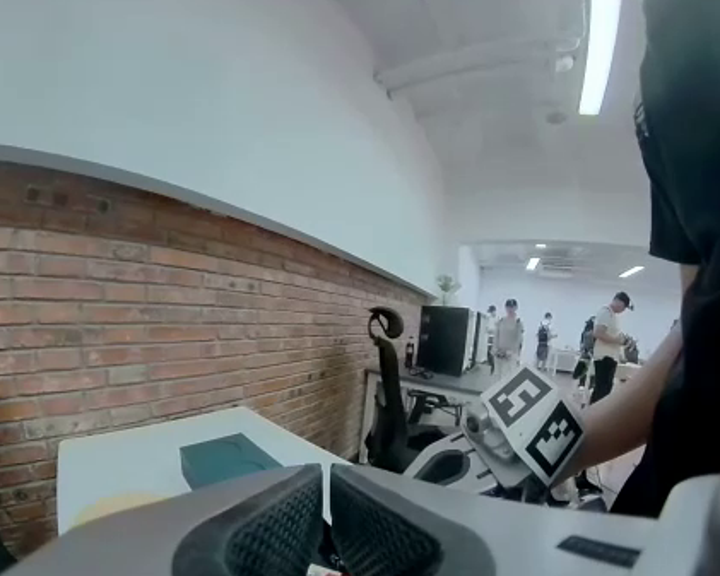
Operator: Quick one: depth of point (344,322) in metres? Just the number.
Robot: 1.55
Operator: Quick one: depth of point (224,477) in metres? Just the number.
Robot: 0.33
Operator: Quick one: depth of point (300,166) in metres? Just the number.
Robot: 1.03
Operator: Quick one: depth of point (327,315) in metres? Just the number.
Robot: 1.39
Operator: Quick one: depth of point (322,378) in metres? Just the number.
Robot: 1.34
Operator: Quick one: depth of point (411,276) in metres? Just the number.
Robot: 2.19
